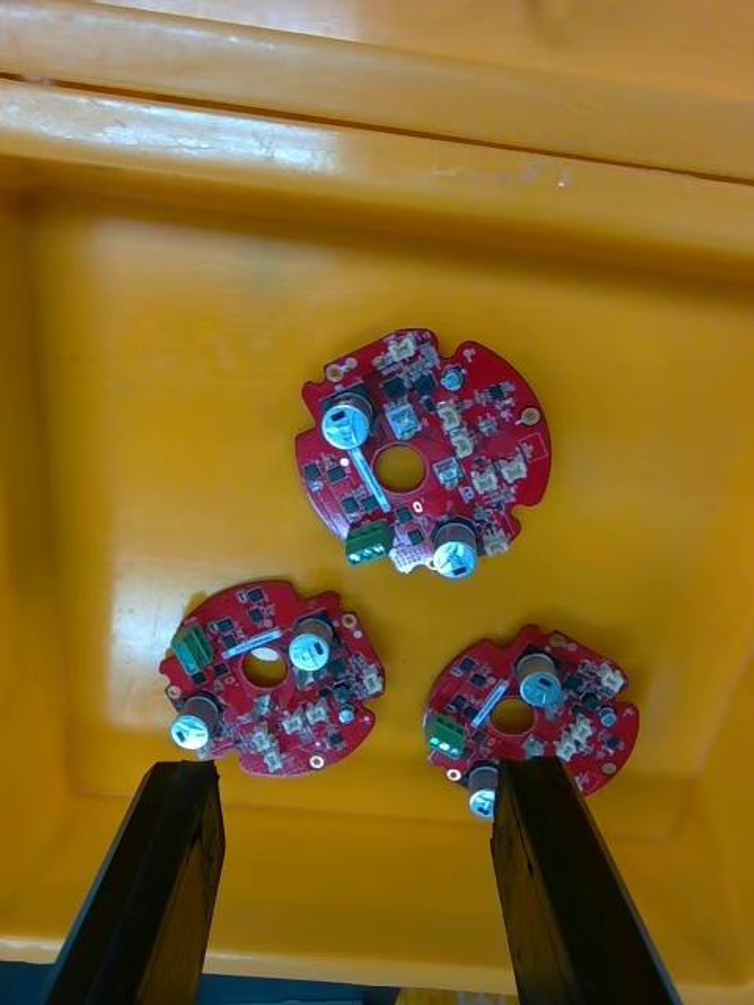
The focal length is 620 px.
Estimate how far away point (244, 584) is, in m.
0.253
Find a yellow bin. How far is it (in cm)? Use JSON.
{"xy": [172, 239], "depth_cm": 20.3}
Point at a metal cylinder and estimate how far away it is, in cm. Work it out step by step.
Position in the image: (197, 719)
Opposite edges: (183, 748), (208, 697)
Span in the image = √((208 − 183)² + (748 − 697)²) = 57 px
Physical span ≈ 2.6 cm
Distance = focal length × physical span / span in the image = 620 × 2.6 / 57 = 28.3 cm
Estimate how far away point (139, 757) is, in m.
0.290
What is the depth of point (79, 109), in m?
0.136
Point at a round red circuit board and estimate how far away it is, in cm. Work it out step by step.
Position in the image: (467, 696)
Opposite edges: (427, 699), (639, 715)
Span in the image = √((639 − 427)² + (715 − 699)²) = 213 px
Physical span ≈ 9.0 cm
Distance = focal length × physical span / span in the image = 620 × 9.0 / 213 = 26.2 cm
